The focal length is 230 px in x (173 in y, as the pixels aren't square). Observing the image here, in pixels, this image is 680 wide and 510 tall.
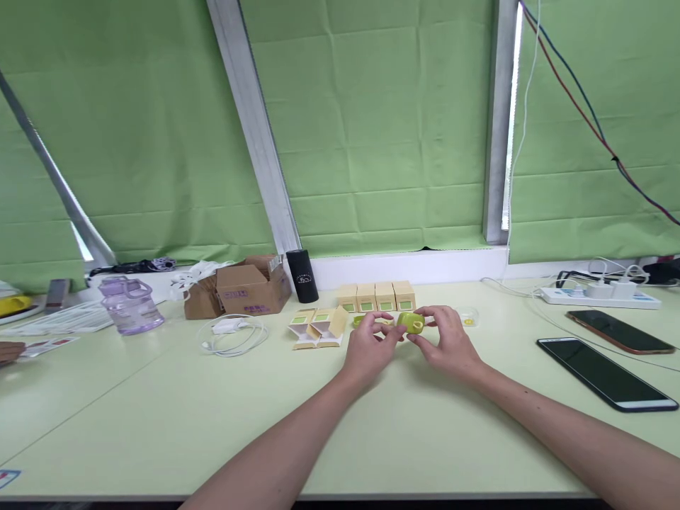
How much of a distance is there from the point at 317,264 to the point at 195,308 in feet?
1.322

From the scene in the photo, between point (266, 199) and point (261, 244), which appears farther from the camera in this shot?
point (261, 244)

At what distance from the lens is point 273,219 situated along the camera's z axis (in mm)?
851

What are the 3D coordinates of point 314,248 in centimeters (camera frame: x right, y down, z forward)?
(-9.8, -3.3, 92.7)

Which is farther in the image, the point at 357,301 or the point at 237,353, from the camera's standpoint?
the point at 357,301

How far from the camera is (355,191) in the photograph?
2.581ft

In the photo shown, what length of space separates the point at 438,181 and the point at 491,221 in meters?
0.270

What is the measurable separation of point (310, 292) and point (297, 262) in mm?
153

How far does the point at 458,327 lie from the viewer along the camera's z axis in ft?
1.126

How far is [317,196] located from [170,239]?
0.665m

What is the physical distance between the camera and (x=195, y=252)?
3.410 ft

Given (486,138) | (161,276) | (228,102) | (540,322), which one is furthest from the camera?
(161,276)

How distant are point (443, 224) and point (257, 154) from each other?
71.4cm

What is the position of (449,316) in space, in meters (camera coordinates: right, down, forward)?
(0.185, 0.137, 0.363)

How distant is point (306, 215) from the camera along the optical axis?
86.5 cm

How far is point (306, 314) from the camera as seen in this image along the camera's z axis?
59.4 centimetres

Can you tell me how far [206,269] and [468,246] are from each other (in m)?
0.937

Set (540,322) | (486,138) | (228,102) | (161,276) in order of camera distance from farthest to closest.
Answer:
(161,276), (228,102), (486,138), (540,322)

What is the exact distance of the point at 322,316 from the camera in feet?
1.894

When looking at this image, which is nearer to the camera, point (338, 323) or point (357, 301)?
point (338, 323)

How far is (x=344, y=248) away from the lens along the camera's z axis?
35.07 inches

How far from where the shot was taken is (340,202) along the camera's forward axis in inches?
31.96

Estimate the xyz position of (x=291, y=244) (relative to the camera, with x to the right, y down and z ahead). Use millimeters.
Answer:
(-179, -54, 896)
